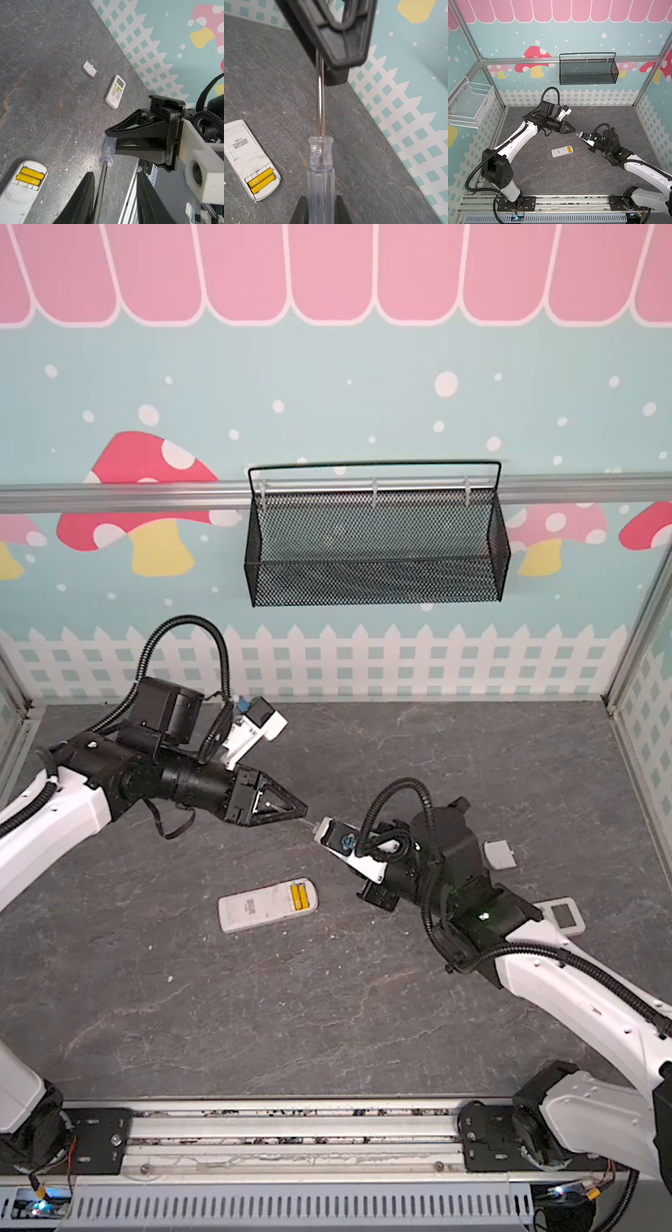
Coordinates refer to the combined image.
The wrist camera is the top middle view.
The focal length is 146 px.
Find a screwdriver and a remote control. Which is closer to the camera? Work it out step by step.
Screwdriver: at (320, 161), depth ~ 8.5 cm
Remote control: at (243, 152), depth ~ 26.1 cm
Comparison: 8.5 < 26.1
Closer to the camera: screwdriver
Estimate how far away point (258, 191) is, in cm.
24.2
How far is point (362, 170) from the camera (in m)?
0.389
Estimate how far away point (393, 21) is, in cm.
49.0
